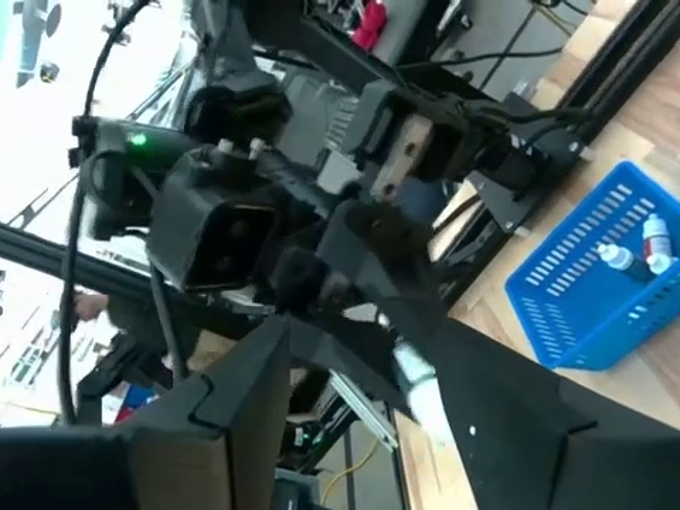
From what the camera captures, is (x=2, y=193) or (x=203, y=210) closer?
(x=203, y=210)

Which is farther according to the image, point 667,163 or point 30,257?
point 30,257

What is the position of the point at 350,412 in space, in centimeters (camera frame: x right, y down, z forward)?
(1.6, 25.9, 75.2)

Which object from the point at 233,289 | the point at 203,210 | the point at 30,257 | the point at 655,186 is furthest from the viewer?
the point at 30,257

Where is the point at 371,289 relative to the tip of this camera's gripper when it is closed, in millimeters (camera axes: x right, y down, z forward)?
(7, -4, 86)

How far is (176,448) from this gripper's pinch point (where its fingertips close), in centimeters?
7.1

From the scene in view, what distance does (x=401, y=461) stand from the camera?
59.8cm

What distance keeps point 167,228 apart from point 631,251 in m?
0.389

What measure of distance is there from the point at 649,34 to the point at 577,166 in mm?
142

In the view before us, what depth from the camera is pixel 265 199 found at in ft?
0.716

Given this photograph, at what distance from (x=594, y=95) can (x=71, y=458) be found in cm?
60.8

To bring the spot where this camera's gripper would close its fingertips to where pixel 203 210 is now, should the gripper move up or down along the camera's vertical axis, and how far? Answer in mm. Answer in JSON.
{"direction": "up", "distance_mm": 38}

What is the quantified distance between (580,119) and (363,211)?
1.334 ft

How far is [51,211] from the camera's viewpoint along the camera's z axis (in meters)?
3.105

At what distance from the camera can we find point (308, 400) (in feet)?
0.868

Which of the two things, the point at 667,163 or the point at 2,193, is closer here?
the point at 667,163

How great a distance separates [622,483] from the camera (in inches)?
1.98

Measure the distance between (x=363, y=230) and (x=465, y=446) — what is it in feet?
0.405

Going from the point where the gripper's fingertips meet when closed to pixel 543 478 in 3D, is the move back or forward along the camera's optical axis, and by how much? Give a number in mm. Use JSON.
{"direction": "back", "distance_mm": 45}

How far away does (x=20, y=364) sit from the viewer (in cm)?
306.4

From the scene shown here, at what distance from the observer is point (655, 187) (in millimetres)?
346

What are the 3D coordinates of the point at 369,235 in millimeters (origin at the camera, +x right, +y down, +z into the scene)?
(12, -8, 203)

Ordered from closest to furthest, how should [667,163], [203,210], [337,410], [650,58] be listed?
1. [203,210]
2. [667,163]
3. [650,58]
4. [337,410]

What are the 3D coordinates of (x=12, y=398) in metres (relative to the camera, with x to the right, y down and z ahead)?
(-2.237, 0.980, 3.007)

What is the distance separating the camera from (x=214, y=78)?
0.311 metres

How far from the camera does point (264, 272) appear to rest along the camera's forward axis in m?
0.228

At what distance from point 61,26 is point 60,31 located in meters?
0.037
